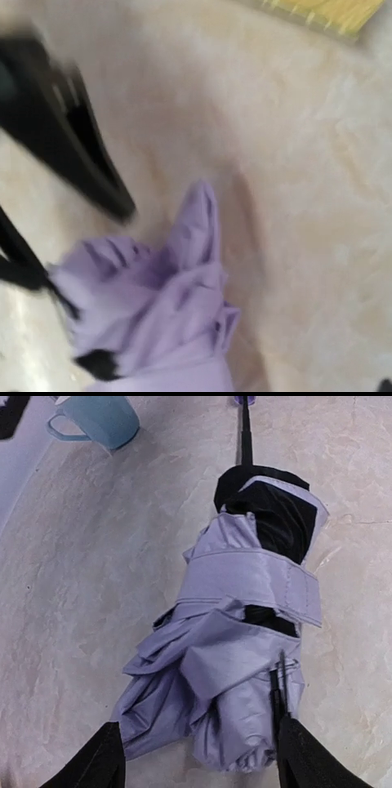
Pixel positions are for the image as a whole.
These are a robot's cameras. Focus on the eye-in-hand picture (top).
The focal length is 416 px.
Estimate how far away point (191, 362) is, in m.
0.199
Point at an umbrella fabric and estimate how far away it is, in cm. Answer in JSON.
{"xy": [160, 318], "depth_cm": 19.5}
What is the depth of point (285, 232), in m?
0.283
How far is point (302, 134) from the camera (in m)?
0.316
